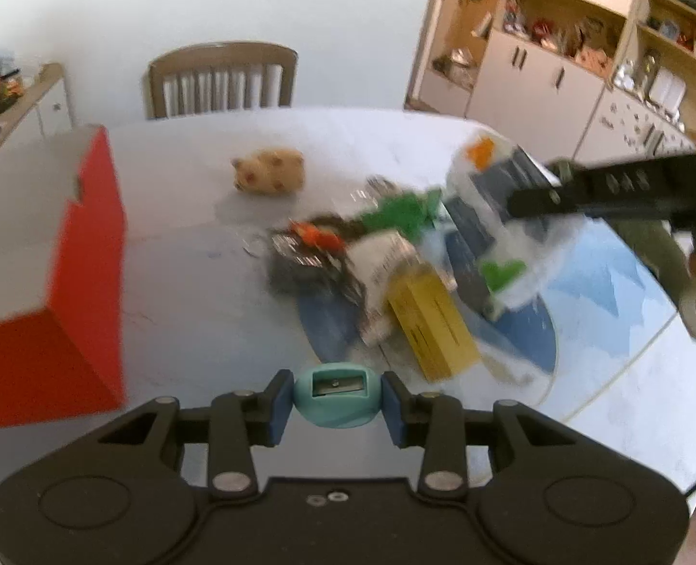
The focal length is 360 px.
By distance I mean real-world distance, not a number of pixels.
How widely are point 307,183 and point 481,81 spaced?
2.527 metres

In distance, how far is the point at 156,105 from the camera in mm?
854

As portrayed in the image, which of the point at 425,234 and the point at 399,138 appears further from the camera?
the point at 399,138

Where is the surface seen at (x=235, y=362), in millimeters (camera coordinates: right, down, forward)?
(-77, 54, 234)

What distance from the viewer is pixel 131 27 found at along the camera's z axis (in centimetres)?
73.2

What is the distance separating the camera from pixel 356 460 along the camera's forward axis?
201 mm

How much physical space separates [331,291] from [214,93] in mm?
981

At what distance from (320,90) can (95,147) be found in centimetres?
116.1

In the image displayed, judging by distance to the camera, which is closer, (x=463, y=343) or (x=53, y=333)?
(x=53, y=333)

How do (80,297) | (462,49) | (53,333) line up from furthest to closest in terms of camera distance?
(462,49) > (80,297) > (53,333)

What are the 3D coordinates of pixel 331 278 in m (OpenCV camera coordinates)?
(-0.013, -0.003, 0.279)

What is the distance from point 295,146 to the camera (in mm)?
459

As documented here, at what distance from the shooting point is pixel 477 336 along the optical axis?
285mm

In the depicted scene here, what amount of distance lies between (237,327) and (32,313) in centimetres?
15.4

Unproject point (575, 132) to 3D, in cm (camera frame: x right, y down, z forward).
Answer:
(136.2, -90.9, 170.9)

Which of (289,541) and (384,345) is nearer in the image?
(289,541)

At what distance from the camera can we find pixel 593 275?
0.388 metres

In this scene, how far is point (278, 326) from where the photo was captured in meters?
0.261

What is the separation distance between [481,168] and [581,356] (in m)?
0.213

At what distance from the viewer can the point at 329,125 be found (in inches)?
20.71

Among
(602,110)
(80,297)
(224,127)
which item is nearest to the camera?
(80,297)

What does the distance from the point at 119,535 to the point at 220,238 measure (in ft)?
0.985

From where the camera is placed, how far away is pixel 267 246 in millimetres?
316
